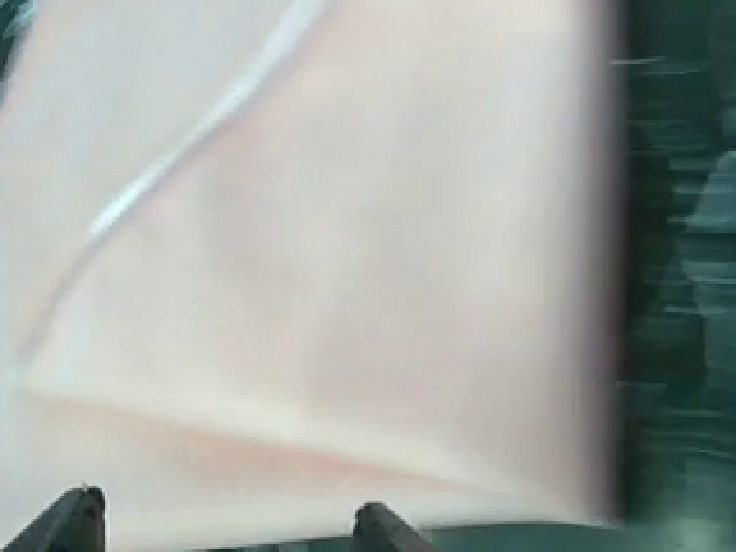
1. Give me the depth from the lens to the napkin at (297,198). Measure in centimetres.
29.1 centimetres
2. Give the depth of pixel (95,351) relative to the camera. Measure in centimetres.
31.9 centimetres
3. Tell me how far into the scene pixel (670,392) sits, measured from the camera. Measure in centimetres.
22.0 centimetres
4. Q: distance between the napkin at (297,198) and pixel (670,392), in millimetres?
119 millimetres
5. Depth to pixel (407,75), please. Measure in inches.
11.0 inches
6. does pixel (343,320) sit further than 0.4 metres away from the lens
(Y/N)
N
